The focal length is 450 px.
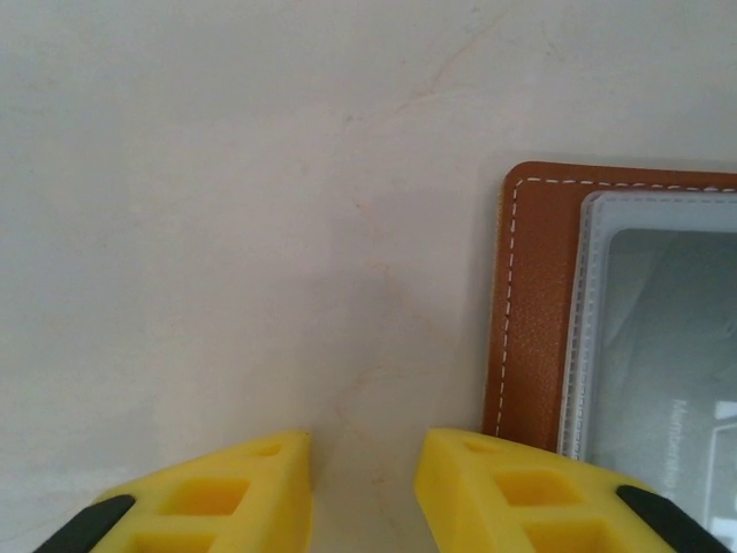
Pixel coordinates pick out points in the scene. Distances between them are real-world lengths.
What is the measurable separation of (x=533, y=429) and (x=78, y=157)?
98 mm

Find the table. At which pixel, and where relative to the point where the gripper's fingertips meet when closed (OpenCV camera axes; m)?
[232, 207], offset (-0.027, -0.047, -0.011)

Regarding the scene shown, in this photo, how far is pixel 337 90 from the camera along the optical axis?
7.9cm

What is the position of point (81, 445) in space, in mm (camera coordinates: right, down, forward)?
(-57, 34, 89)

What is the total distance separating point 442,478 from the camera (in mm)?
76

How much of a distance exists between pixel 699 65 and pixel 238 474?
0.327 feet

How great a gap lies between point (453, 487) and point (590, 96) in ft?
0.225

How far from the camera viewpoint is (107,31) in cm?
8.2

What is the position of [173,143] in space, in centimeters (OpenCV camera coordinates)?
(-3.6, -2.4, 8.3)

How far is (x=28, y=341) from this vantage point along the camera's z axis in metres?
0.088

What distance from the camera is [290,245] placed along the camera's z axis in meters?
0.082

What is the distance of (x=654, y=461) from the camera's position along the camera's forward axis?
0.079 meters

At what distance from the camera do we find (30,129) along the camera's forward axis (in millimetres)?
85

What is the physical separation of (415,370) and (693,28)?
0.074 m

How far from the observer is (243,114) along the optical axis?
0.266 feet

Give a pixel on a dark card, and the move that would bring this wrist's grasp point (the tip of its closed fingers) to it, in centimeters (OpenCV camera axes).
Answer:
(679, 347), offset (5.2, -2.2, -1.6)
